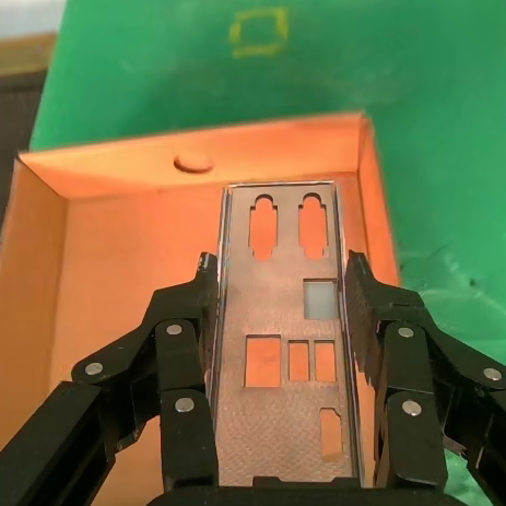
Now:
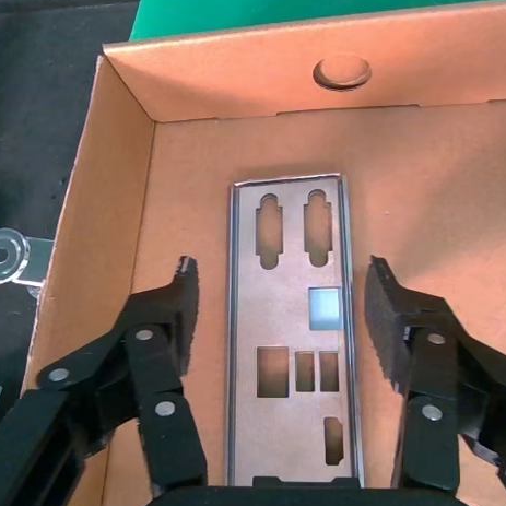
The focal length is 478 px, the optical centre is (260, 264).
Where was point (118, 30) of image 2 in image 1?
[30, 115]
